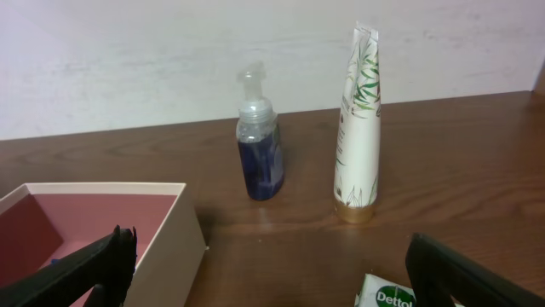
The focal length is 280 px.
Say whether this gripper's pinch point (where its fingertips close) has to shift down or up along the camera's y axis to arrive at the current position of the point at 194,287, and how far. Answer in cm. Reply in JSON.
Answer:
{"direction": "down", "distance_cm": 9.9}

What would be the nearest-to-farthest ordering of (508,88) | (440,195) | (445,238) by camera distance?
(445,238)
(440,195)
(508,88)

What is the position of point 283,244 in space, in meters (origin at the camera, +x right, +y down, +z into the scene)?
(0.016, 0.102, 0.307)

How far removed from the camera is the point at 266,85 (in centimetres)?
56.4

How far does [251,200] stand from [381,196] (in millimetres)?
171

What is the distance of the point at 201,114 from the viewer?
597 mm

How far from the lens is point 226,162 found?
46.3 centimetres

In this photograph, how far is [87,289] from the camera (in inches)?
2.85

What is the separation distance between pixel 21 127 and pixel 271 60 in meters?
0.576

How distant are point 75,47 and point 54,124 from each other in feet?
0.636

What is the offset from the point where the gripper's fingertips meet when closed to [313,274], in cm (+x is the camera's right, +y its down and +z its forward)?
(4.3, 8.5, 17.6)

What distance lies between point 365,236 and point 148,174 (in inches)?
13.65

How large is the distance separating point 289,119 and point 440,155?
280 millimetres

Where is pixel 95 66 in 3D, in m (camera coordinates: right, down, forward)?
(-0.345, -0.171, 0.542)

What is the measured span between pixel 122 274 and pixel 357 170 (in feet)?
0.781

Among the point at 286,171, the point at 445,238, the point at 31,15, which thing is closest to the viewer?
the point at 445,238

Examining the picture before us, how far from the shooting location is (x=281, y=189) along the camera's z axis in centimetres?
38.8

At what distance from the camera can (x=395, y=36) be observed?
1.696 feet

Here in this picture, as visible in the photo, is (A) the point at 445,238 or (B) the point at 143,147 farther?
(B) the point at 143,147

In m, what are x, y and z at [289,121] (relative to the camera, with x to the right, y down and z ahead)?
(0.040, -0.064, 0.574)

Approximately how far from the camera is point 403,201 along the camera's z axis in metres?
0.342

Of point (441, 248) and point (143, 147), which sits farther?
point (143, 147)

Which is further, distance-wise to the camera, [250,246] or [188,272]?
[250,246]

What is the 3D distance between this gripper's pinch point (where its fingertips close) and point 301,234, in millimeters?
232

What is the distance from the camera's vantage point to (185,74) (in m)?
0.552

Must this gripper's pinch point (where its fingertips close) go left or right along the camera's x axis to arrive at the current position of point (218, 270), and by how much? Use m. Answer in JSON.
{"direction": "left", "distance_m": 0.053}

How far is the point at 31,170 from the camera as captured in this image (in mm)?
508
